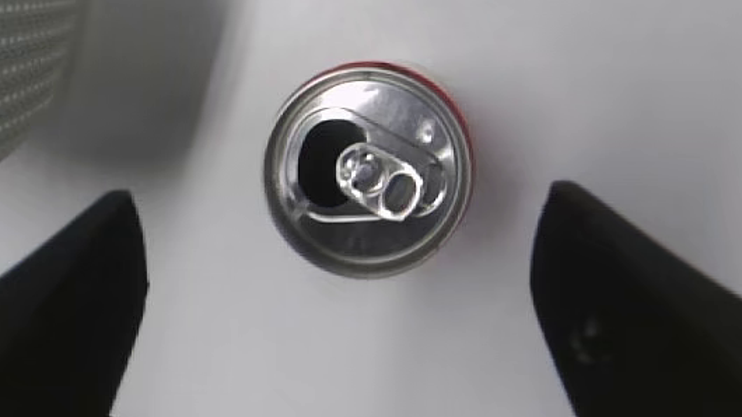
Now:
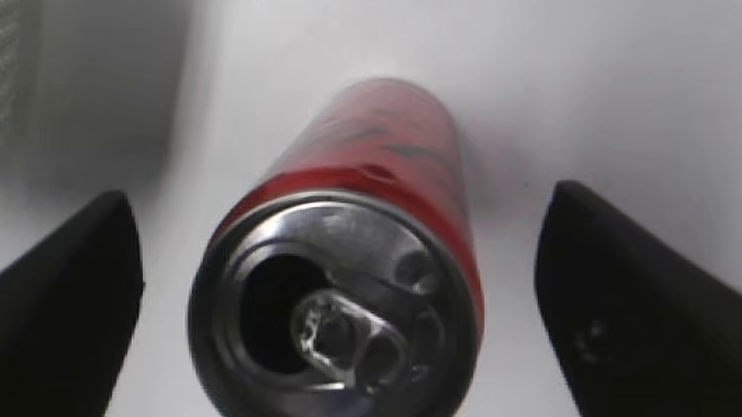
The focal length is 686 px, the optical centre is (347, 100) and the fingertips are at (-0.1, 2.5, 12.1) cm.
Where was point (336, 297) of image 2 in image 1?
[370, 147]
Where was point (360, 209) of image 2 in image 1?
[391, 87]
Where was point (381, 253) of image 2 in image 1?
[405, 120]
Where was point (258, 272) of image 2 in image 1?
[312, 134]
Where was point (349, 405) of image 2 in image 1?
[372, 234]
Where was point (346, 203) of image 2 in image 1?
[382, 82]
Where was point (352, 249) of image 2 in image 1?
[384, 115]
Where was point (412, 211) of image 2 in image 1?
[432, 90]
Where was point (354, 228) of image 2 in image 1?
[387, 100]
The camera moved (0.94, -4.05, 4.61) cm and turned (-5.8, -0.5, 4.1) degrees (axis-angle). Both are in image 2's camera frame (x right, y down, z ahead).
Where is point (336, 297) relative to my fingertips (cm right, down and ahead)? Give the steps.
Same point in image 1: (370, 147)
Lens distortion: small
With the camera's turn undone = (370, 147) rotated by (5.8, 0.5, -4.1) degrees = (377, 76)
Shift in y = 76 − 297 = -221 px
Pixels from centre = 76 − 100 = -24 px
Depth = (focal length × move down − pixels from centre × move ahead) ÷ shift = (686 × (-4.05) − (-24) × 4.61) ÷ (-221) = (-2778.3 − (-110.64)) ÷ (-221) = -2667.66 ÷ (-221) = 12.1 cm
Right of the camera = (x − centre x) × depth ÷ focal length = (336 − 347) × 12.1 ÷ 686 = -0.2 cm
Down from the camera = (y − centre y) × depth ÷ focal length = (297 − 100) × 12.1 ÷ 686 = 3.5 cm
From the fingertips = (right, down, depth) − fingertips = (-0.2, 3.5, 12.1) − (-0.1, 2.5, 12.1) = (-0.1, 1.0, 0.0) cm
Would closing now pinch that exact spot? yes
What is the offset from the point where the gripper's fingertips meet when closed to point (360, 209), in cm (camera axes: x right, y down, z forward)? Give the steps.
Same point in image 1: (391, 87)
Lens distortion: small
With the camera's turn undone = (391, 87) rotated by (5.8, 0.5, -4.1) degrees = (394, 14)
Shift in y = 14 − 209 = -195 px
Pixels from centre = 14 − 100 = -86 px
Depth = (focal length × move down − pixels from centre × move ahead) ÷ shift = (686 × (-4.05) − (-86) × 4.61) ÷ (-195) = (-2778.3 − (-396.46)) ÷ (-195) = -2381.84 ÷ (-195) = 12.2 cm
Right of the camera = (x − centre x) × depth ÷ focal length = (360 − 347) × 12.2 ÷ 686 = 0.2 cm
Down from the camera = (y − centre y) × depth ÷ focal length = (209 − 100) × 12.2 ÷ 686 = 1.9 cm
From the fingertips = (right, down, depth) − fingertips = (0.2, 1.9, 12.2) − (-0.1, 2.5, 12.1) = (0.3, -0.6, 0.1) cm
Would closing now pinch that exact spot? yes
